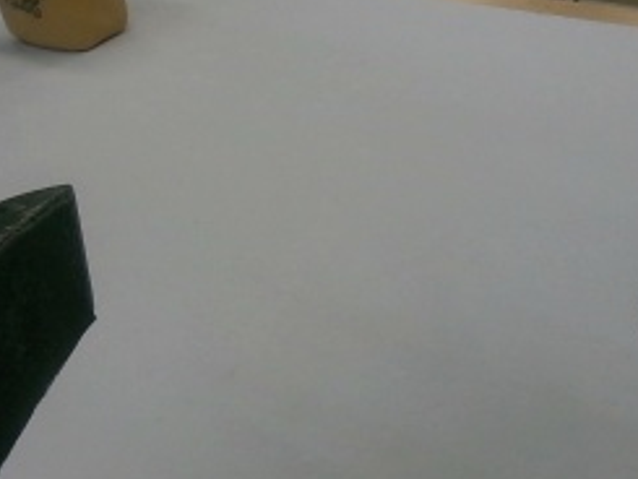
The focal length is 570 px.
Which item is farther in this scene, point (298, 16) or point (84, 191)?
point (298, 16)

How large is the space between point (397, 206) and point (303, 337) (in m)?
0.079

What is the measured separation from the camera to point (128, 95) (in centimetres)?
33.6

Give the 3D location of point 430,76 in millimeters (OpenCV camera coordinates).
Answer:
(68, -99, 338)

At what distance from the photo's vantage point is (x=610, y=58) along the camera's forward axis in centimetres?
34.7

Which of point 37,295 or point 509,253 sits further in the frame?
point 509,253

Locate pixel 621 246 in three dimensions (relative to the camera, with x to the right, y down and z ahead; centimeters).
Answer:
(11.8, 0.2, 21.8)

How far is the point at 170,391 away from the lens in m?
0.180

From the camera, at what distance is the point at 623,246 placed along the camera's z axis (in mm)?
218

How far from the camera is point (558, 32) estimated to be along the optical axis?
38.2cm

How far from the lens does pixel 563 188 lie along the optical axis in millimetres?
248

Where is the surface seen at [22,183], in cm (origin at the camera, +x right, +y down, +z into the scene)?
(-14.1, -2.7, 27.0)

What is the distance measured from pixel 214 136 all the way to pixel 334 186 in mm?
78

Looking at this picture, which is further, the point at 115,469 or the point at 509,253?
the point at 509,253

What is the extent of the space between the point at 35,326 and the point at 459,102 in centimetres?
27.8

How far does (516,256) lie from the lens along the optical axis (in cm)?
21.7

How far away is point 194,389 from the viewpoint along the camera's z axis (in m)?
0.180

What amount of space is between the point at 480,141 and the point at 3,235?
246 millimetres

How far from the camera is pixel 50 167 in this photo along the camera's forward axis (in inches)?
10.99

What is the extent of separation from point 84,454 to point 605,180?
0.231 m

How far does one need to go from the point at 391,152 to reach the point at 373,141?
13 mm

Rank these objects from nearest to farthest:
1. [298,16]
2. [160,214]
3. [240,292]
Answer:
[240,292], [160,214], [298,16]

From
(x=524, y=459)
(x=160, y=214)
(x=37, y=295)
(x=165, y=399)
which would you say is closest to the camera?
(x=37, y=295)
